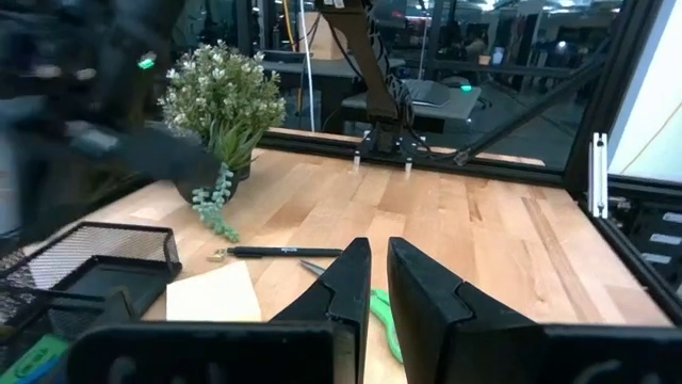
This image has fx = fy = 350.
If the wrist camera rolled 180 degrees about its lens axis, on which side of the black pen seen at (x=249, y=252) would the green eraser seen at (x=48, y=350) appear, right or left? right
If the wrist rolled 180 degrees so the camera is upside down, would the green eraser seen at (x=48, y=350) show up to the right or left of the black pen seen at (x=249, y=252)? right
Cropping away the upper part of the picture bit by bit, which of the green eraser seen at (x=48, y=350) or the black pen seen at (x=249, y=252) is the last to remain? the green eraser
